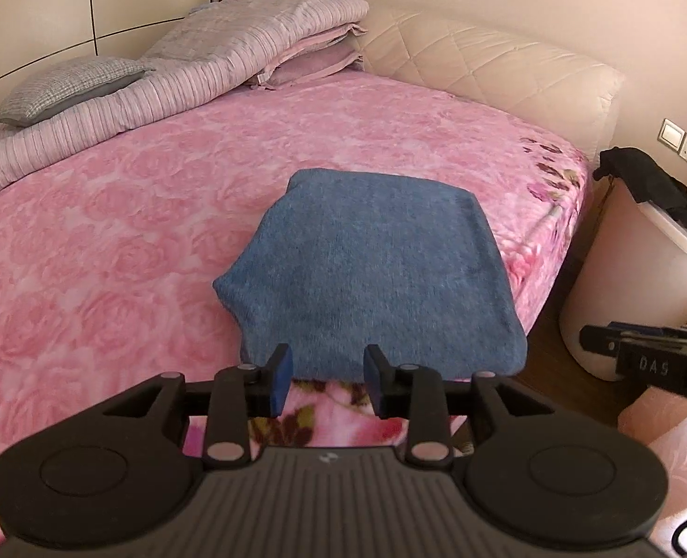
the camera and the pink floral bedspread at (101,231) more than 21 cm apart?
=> yes
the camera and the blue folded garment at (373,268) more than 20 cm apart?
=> yes
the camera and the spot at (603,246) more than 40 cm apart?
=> yes
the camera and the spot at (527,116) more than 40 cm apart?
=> yes
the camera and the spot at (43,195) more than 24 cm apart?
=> yes
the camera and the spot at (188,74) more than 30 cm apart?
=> yes
